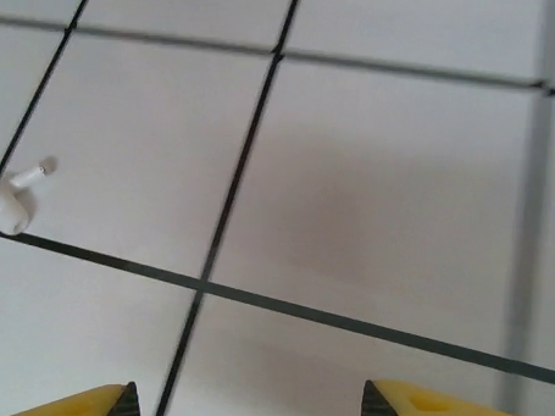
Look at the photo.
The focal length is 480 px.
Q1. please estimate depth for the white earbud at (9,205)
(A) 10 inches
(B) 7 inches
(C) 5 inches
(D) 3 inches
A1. B

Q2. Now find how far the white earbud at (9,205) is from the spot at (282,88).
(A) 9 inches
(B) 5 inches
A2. B

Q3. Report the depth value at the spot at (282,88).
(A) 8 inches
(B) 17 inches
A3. A

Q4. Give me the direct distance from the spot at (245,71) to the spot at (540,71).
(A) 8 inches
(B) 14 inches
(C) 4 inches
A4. C

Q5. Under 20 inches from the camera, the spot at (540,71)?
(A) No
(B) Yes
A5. B

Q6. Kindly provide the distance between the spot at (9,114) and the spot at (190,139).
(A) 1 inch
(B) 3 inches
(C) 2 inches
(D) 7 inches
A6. B

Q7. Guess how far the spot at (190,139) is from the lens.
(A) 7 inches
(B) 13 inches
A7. A

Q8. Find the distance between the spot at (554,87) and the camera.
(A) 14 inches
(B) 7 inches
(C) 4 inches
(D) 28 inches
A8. B

